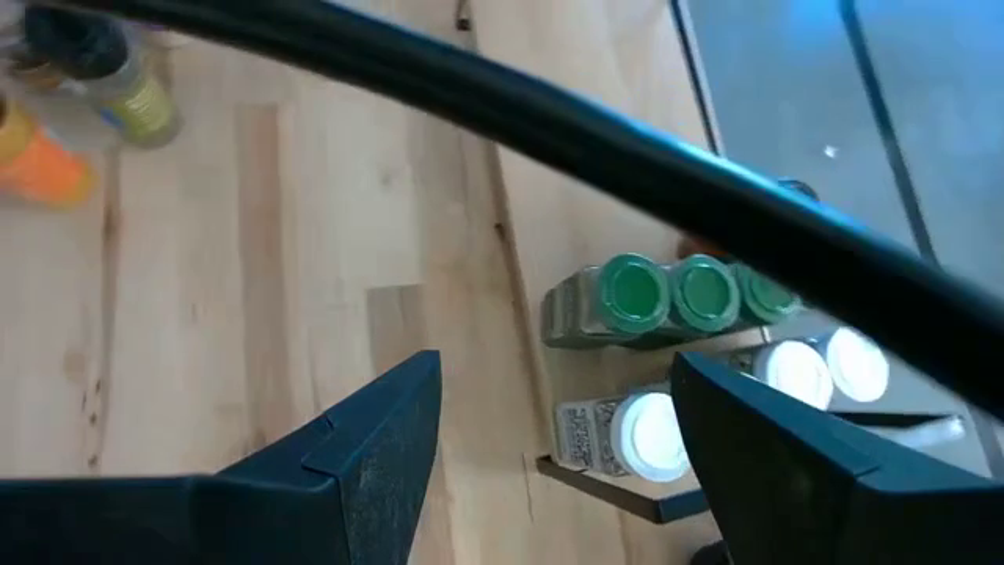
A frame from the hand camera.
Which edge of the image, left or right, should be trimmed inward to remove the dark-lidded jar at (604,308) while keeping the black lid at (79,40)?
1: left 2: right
2
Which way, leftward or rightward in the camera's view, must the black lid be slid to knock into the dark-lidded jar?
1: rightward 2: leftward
1
